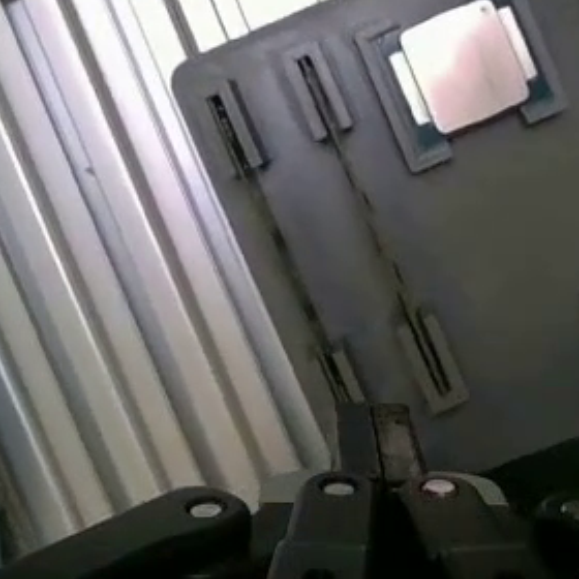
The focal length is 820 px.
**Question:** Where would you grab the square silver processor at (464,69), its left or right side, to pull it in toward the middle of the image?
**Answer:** left

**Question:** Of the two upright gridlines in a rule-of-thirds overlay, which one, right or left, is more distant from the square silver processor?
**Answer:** left

